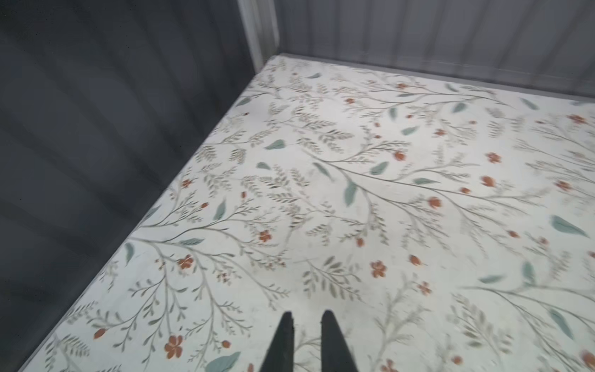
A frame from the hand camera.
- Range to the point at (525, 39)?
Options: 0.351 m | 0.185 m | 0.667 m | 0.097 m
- 0.351 m
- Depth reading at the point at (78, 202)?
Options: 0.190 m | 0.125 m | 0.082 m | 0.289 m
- 0.289 m
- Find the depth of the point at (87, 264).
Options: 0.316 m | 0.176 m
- 0.316 m
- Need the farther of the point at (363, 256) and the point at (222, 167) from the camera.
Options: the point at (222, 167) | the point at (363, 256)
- the point at (222, 167)
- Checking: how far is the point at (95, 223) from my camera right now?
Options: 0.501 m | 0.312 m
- 0.312 m
